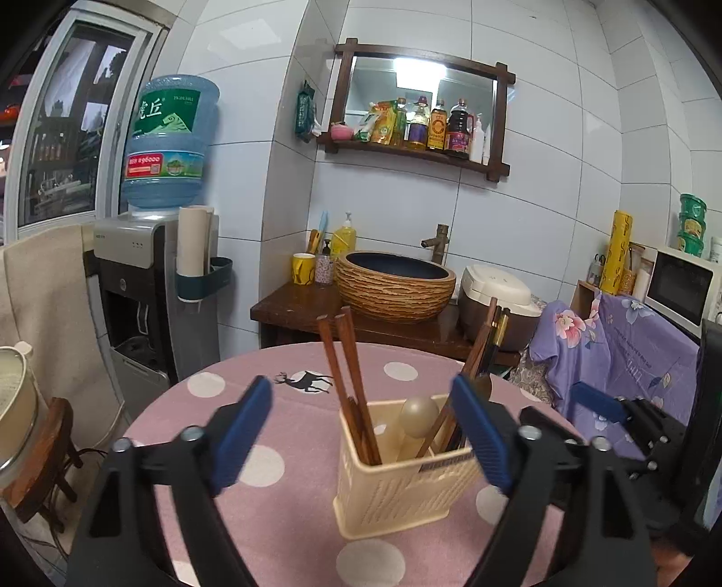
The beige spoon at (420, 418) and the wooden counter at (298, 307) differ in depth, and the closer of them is the beige spoon.
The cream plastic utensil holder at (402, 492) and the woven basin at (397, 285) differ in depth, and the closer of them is the cream plastic utensil holder.
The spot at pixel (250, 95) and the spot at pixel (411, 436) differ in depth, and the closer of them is the spot at pixel (411, 436).
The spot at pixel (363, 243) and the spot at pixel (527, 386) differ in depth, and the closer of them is the spot at pixel (527, 386).
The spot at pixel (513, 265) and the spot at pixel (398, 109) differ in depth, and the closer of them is the spot at pixel (398, 109).
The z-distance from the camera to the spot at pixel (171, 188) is 56.1 cm.
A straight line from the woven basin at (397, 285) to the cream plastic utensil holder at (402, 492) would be 57.0 cm long.
